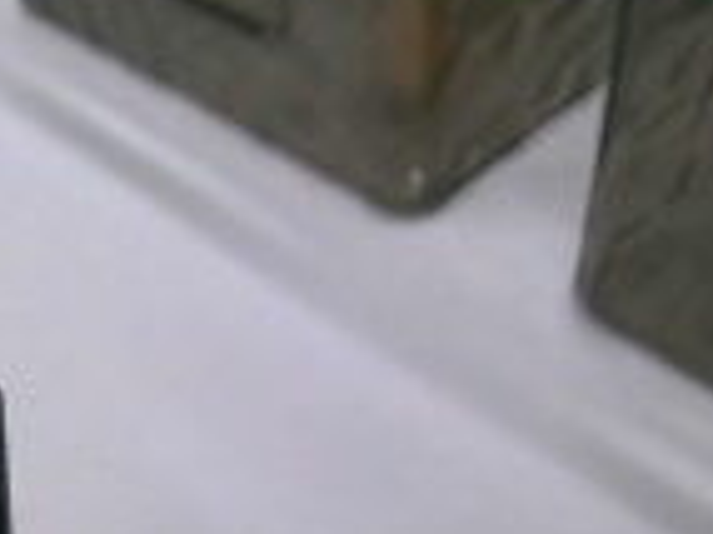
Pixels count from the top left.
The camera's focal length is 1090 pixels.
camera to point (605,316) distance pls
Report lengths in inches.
Maybe 8.1 in.
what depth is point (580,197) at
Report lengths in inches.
I'd estimate 9.4 in.
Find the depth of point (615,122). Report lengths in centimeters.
Maybe 18.1 cm.
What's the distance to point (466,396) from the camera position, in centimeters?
I'd say 19.9 cm.
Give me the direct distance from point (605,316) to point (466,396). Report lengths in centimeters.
Somewhere around 3.2 cm.
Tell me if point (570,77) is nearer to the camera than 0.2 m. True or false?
False.
